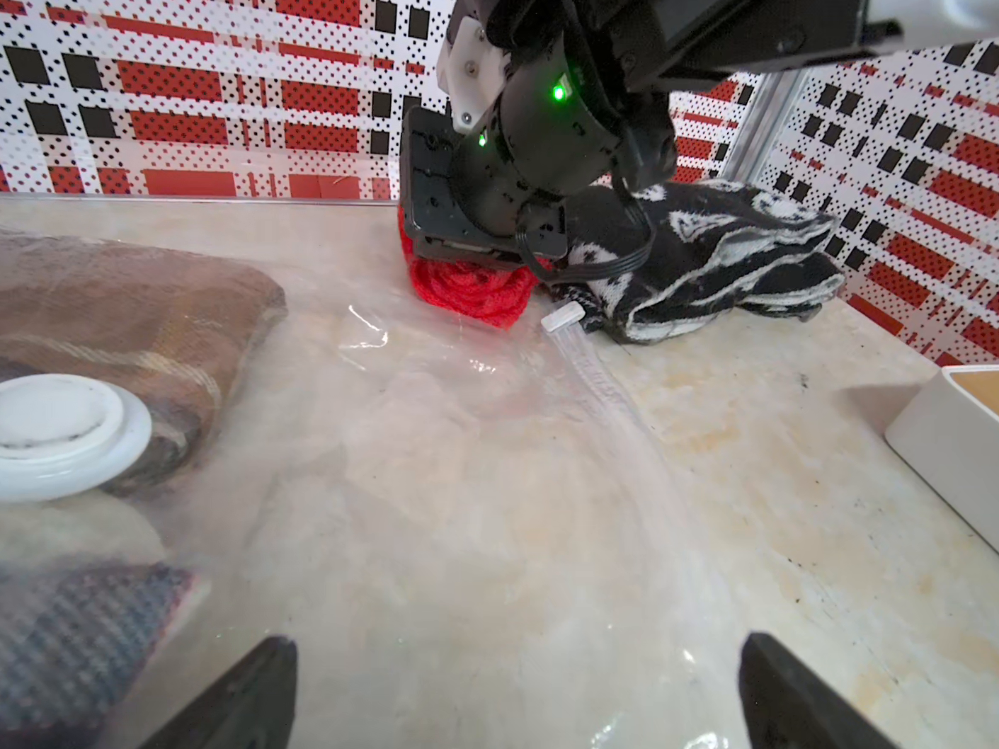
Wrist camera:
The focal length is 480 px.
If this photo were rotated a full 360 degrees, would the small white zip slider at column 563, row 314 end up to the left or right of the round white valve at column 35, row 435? right
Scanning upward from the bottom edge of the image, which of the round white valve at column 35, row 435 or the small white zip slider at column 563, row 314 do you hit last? the small white zip slider
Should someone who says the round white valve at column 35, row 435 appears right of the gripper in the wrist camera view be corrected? yes
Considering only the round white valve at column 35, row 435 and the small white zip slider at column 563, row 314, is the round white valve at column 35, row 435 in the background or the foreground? the foreground
